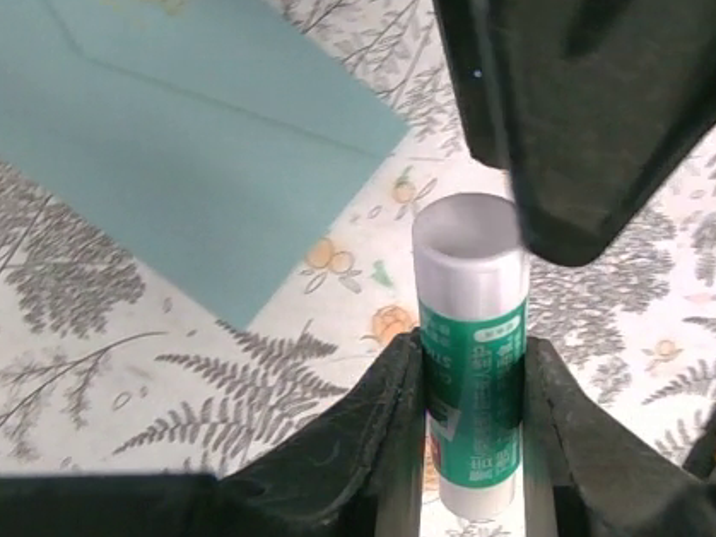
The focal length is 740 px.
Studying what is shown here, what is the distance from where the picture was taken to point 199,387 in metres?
0.319

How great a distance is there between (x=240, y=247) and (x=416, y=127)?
86 mm

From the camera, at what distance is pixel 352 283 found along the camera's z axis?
31.3cm

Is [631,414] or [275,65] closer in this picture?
[275,65]

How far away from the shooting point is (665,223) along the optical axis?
1.024ft

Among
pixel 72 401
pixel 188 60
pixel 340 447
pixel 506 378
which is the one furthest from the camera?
pixel 72 401

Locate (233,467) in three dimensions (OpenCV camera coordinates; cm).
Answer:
(-5.1, 8.4, 32.4)

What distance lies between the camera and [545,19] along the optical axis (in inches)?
3.46

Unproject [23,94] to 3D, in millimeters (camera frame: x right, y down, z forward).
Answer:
(-123, -65, 298)

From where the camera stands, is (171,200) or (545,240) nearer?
(545,240)

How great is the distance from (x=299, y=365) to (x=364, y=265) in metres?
0.050

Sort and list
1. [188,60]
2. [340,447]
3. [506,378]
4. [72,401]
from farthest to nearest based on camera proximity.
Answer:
[72,401] → [188,60] → [506,378] → [340,447]

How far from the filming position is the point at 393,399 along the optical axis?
0.106 metres

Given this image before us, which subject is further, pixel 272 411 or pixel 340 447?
pixel 272 411

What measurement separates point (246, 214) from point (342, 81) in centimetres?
6.6

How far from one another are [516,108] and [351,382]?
0.775ft

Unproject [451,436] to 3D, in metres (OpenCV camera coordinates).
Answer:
(0.012, 0.021, 0.091)

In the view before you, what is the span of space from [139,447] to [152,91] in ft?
0.472

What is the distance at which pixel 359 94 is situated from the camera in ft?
0.982

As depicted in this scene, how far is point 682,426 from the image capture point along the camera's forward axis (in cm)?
32.7

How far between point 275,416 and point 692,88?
0.257 metres

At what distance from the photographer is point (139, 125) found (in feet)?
0.986

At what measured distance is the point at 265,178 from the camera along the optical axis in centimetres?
30.5
